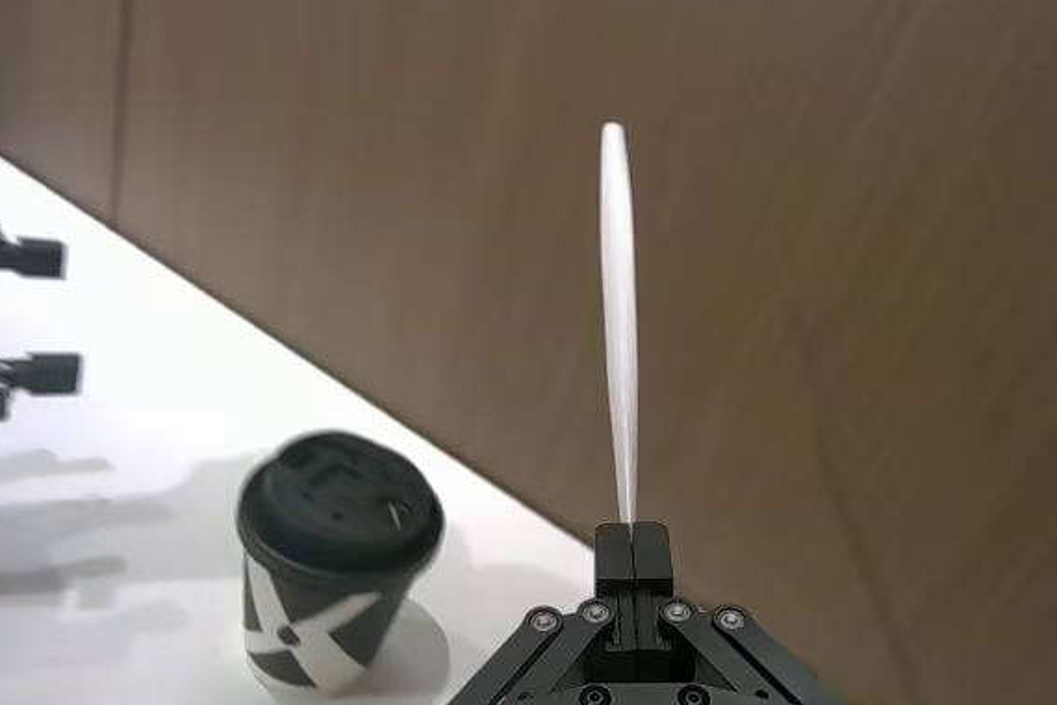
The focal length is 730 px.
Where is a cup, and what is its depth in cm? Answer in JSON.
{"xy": [340, 516], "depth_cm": 28.9}
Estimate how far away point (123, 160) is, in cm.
57.3
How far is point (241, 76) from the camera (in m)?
0.498
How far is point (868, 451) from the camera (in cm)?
40.8
